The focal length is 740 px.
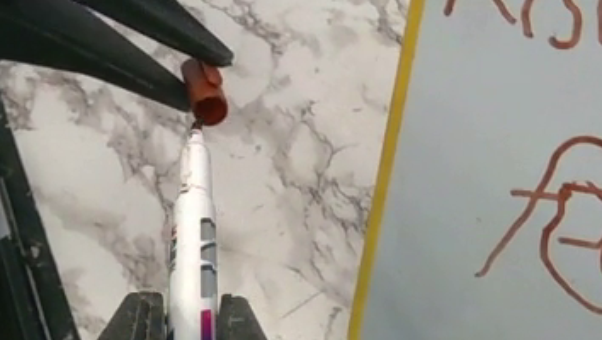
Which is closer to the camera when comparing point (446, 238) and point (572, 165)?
point (572, 165)

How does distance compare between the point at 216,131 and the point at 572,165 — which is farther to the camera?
the point at 216,131

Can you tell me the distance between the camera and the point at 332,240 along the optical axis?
47.0cm

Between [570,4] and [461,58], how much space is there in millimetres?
46

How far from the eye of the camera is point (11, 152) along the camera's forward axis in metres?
0.591

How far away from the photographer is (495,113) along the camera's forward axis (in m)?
0.314

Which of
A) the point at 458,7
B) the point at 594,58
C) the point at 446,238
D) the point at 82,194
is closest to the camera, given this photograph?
the point at 594,58

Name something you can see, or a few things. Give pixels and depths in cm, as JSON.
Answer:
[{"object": "white marker", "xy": [191, 313], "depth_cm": 12.9}, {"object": "cap", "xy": [204, 92], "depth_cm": 23.1}]

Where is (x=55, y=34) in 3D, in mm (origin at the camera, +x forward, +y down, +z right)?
(210, -39, -71)

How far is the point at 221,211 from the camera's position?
505 millimetres

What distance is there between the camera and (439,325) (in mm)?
349

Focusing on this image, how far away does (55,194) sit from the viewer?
551 mm

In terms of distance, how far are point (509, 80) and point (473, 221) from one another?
62mm

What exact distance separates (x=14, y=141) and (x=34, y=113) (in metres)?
0.033

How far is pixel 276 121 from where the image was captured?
0.546 m

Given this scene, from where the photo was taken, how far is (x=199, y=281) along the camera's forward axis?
14.3cm

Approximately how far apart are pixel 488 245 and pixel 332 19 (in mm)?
320

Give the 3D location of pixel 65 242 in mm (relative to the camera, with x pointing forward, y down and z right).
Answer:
(519, 52, -171)
